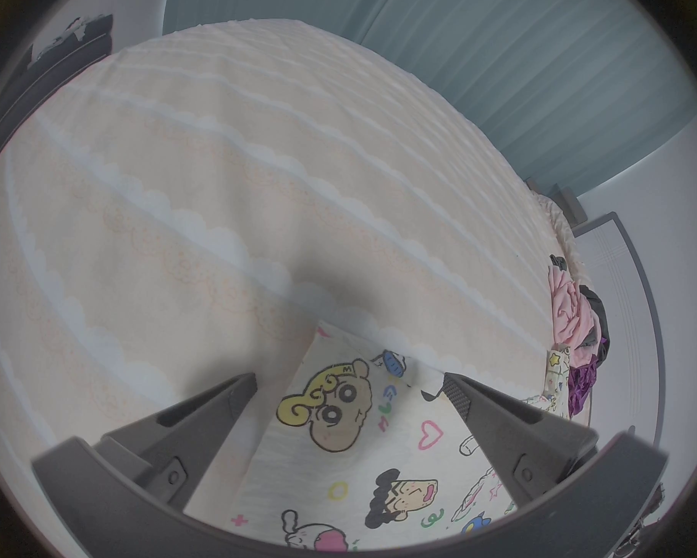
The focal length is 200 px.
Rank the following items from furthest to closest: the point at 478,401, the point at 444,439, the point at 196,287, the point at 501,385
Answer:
1. the point at 501,385
2. the point at 444,439
3. the point at 196,287
4. the point at 478,401

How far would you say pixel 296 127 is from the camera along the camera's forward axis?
151mm

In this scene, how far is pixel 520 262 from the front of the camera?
0.280 meters

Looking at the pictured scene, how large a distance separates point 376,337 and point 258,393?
71 millimetres

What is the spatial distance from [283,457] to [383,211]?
6.86 inches

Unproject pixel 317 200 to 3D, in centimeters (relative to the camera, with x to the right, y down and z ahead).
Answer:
(-2.1, -5.4, 13.1)

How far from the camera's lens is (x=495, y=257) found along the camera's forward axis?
0.752 feet

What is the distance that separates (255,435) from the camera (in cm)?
7.1

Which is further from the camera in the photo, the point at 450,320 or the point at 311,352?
the point at 450,320

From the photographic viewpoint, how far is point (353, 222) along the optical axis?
137mm

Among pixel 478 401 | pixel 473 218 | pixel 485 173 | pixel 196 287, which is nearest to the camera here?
pixel 478 401

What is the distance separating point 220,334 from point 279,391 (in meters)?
0.039

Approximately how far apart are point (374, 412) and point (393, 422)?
0.054 feet

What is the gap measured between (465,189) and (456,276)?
0.180 m

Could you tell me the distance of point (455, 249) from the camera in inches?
7.31

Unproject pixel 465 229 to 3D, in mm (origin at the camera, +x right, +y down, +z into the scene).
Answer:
(140, -59, 212)

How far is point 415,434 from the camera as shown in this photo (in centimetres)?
10.3

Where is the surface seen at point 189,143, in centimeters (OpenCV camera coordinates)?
(-11.6, -9.9, 10.2)

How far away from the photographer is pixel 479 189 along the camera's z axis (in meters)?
0.296

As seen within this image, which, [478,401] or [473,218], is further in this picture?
[473,218]

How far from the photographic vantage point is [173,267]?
0.079 m

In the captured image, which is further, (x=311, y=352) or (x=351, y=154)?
(x=351, y=154)
